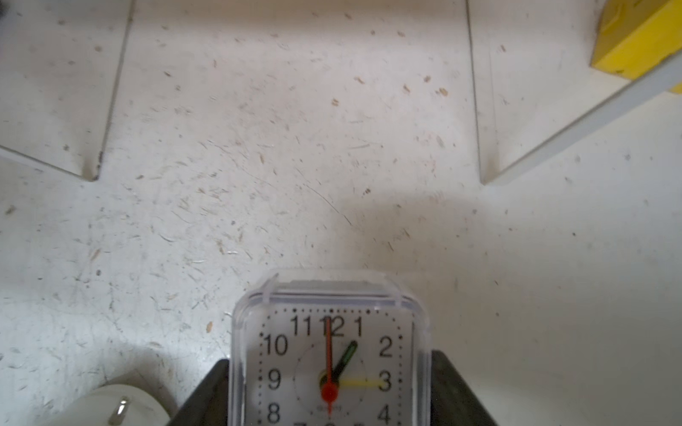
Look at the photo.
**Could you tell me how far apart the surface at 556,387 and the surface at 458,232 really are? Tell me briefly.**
Around 0.099 metres, point to point.

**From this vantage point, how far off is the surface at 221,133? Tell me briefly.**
It's about 0.211 metres away.

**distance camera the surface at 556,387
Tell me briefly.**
I'd estimate 0.178 metres.

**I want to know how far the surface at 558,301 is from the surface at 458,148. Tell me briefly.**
About 0.111 metres, straight-line.

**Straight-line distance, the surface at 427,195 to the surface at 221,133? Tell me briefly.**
My estimate is 0.157 metres.

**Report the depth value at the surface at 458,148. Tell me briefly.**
0.210 metres or so.

